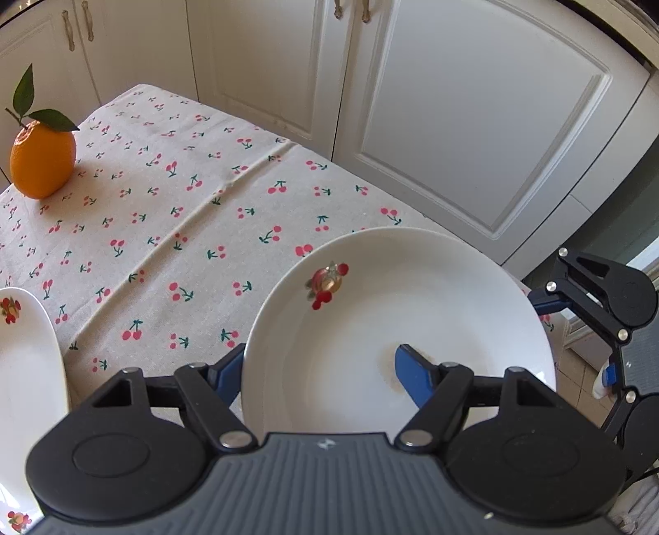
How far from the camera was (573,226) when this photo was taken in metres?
0.540

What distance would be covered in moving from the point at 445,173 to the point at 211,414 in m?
0.759

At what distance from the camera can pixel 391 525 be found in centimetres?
3.6

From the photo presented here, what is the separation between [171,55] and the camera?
0.748 m

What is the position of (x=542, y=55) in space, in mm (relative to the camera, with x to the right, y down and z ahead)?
(385, -395, 333)

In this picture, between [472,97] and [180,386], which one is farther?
[472,97]

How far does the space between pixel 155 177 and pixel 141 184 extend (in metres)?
0.015

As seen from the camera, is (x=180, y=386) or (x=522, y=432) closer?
(x=522, y=432)

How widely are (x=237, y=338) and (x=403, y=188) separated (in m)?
0.733

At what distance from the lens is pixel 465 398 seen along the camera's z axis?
0.256 ft

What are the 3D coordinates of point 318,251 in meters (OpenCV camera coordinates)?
(-0.004, -0.013, 0.161)

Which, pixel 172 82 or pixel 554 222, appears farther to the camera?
pixel 172 82

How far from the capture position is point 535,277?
727 millimetres

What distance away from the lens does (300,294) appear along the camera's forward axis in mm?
158

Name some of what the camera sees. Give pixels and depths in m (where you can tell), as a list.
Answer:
- plate [411,296]: 0.178 m
- table [164,230]: 0.208 m
- shallow dish [25,370]

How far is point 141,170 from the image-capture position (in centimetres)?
23.9

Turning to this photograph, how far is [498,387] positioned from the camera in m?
0.084

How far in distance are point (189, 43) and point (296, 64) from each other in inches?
19.46
